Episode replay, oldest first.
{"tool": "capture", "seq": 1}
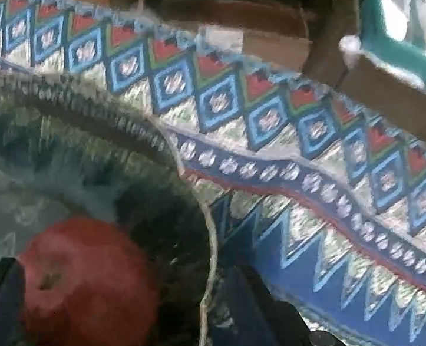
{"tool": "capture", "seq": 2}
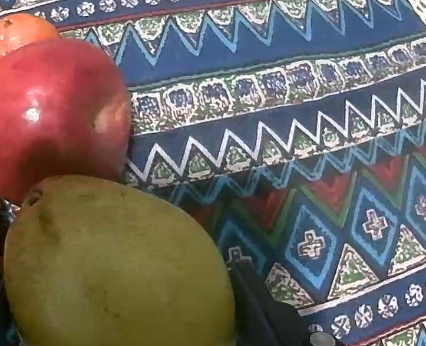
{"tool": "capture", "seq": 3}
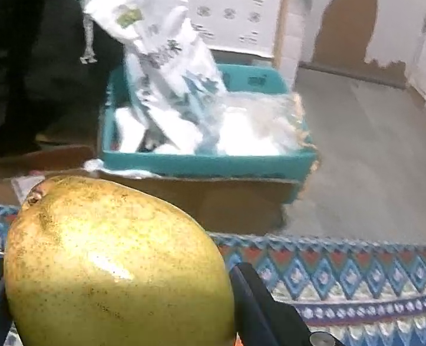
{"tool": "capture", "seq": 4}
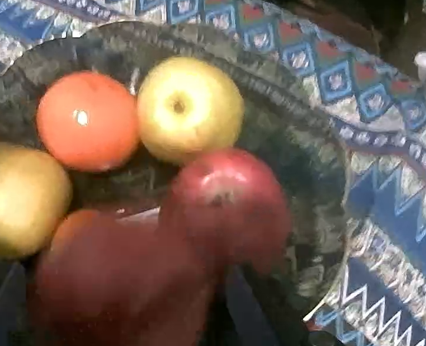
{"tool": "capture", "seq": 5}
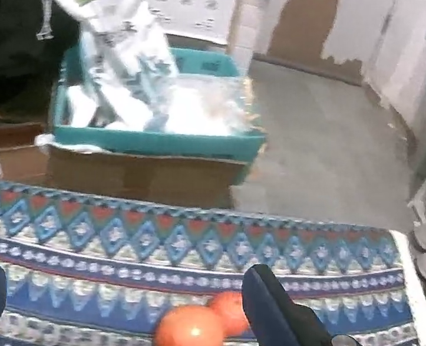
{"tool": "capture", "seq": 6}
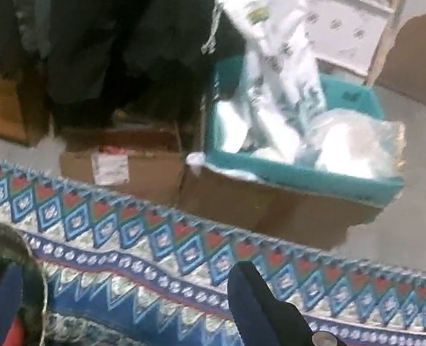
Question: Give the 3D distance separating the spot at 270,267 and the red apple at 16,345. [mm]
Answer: It's about 264 millimeters.

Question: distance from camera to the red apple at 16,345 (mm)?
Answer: It's about 246 millimeters away.

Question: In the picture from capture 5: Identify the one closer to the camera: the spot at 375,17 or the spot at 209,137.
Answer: The spot at 209,137 is the nearer one.

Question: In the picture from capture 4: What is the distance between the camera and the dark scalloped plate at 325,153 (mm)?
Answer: Maybe 194 millimeters.

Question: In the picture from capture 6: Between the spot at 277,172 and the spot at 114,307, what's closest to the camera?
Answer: Going with the spot at 114,307.

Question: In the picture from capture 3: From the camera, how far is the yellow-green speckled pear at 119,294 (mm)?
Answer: The yellow-green speckled pear at 119,294 sits about 77 millimeters away.

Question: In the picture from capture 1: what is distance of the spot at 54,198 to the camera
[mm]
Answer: Approximately 209 millimeters.

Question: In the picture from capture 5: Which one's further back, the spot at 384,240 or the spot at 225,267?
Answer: The farther one is the spot at 384,240.

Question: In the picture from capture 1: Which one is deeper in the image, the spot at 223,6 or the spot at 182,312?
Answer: The spot at 223,6, it's more distant.

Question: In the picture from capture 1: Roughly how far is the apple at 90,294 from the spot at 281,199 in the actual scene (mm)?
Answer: Approximately 111 millimeters.

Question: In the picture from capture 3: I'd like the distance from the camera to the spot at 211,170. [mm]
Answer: The spot at 211,170 sits about 561 millimeters away.

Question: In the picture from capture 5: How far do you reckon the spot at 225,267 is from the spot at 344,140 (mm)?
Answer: About 1162 millimeters, straight-line.

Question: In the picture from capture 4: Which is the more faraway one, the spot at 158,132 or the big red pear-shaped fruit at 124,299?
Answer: That's the spot at 158,132.

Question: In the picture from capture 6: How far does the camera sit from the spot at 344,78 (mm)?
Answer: The depth is 751 millimeters.

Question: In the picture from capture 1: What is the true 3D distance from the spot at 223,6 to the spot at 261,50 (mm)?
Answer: Roughly 121 millimeters.

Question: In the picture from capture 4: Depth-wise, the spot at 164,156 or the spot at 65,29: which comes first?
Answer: The spot at 164,156, I think.

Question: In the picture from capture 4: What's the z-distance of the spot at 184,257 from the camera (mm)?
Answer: Around 138 millimeters.

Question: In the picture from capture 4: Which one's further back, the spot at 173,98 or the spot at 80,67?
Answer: Probably the spot at 80,67.

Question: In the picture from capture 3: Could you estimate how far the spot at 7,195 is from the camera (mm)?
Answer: Approximately 693 millimeters.

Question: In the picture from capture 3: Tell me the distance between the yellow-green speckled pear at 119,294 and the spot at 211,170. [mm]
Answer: Roughly 486 millimeters.

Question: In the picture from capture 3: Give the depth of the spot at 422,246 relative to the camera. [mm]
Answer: It's roughly 423 millimeters from the lens.

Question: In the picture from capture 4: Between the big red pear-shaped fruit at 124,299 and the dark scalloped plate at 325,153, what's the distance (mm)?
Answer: About 132 millimeters, straight-line.

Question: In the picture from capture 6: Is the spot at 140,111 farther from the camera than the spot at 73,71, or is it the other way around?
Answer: I think the spot at 140,111.

